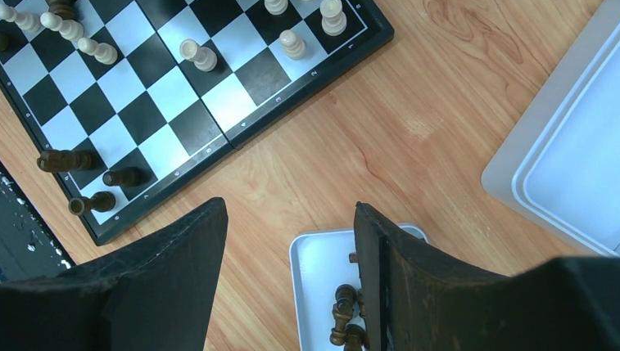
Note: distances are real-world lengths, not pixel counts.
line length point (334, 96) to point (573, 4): 173 millimeters
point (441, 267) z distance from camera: 76 millimeters
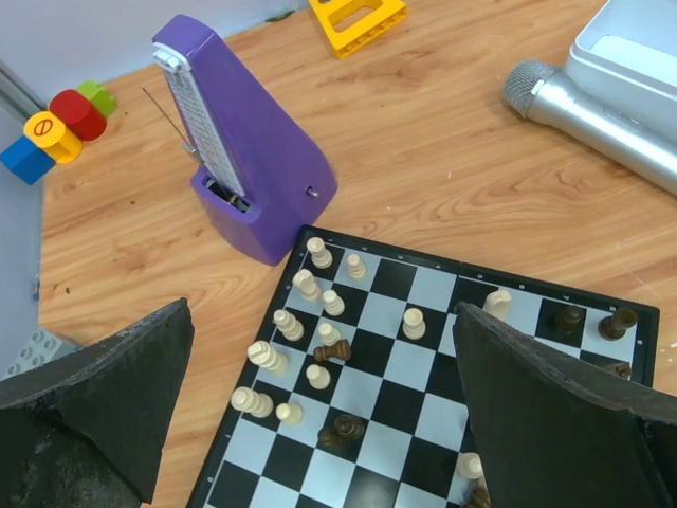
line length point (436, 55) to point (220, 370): 389 millimeters
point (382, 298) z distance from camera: 370 millimeters
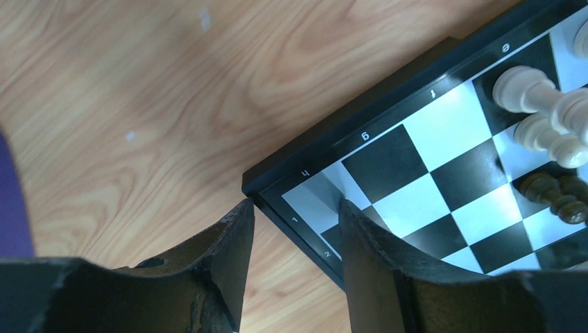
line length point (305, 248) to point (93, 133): 118 millimeters
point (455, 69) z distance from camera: 121 millimeters
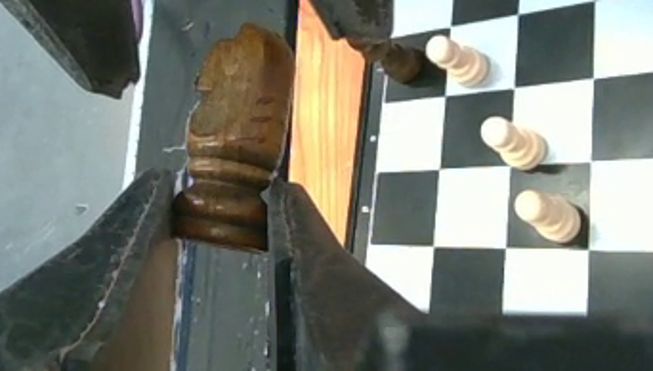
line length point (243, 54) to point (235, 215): 31 millimeters
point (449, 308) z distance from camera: 328 millimeters
